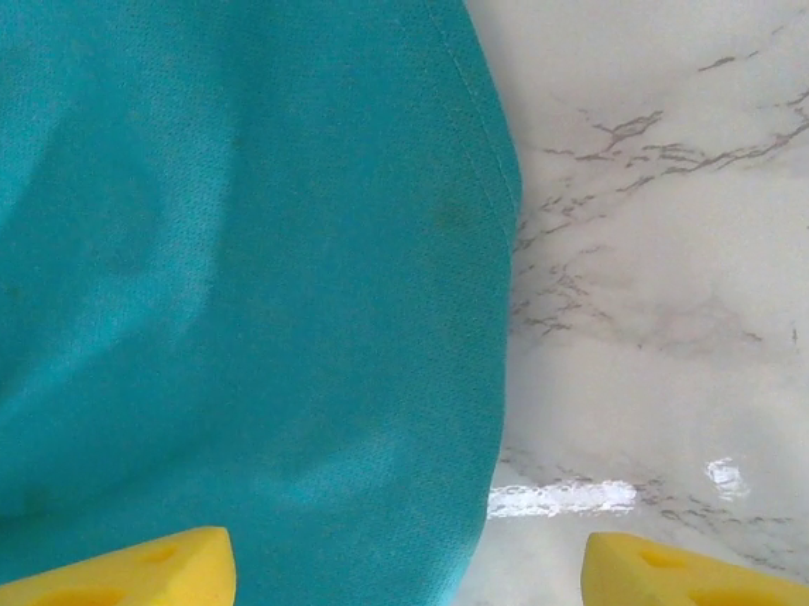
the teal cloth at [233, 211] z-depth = 0.185 metres
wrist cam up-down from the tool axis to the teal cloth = 0.035 metres up
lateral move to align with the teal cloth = 0.059 metres to the left
